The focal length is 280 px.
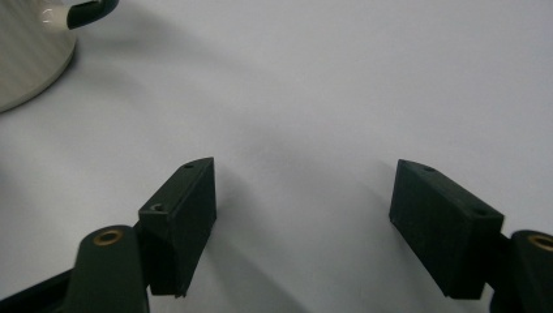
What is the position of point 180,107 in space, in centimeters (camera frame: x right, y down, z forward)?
(-4.4, -2.2, 13.0)

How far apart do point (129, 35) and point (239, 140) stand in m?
0.094

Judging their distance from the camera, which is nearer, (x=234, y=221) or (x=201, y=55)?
(x=234, y=221)

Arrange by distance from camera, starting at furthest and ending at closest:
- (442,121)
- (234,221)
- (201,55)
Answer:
(201,55) > (442,121) > (234,221)

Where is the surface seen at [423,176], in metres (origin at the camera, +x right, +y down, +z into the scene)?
(0.040, 0.006, 0.078)

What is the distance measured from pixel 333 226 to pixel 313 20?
0.121 metres

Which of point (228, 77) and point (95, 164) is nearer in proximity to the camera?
point (95, 164)

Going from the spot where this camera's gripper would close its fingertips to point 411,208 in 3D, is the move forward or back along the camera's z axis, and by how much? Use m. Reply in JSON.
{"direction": "back", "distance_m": 0.031}

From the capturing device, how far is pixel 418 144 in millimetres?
121

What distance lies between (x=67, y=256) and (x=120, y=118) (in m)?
0.060

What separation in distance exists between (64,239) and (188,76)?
8.6 centimetres

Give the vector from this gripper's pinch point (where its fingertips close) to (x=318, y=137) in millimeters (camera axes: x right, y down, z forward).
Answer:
(9, -15, 10)

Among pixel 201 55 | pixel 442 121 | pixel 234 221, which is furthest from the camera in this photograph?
pixel 201 55

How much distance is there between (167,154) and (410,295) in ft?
0.337

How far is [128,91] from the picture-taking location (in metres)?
0.134

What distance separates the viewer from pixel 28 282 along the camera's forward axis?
9.2 centimetres

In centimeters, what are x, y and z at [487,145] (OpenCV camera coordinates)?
(9.1, -0.5, 12.1)

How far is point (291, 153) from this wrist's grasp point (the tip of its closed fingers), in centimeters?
1.0

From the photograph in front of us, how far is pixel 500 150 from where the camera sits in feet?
0.392

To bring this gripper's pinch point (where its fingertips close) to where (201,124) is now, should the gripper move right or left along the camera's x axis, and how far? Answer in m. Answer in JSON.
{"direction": "left", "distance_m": 0.042}

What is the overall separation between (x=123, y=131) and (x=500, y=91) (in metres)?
0.177

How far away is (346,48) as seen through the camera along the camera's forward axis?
0.151 metres

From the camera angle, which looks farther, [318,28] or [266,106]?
[318,28]

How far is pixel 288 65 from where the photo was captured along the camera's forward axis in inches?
5.68

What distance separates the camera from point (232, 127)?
12.5 cm

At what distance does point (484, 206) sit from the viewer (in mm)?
64

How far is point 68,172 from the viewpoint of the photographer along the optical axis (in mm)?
112
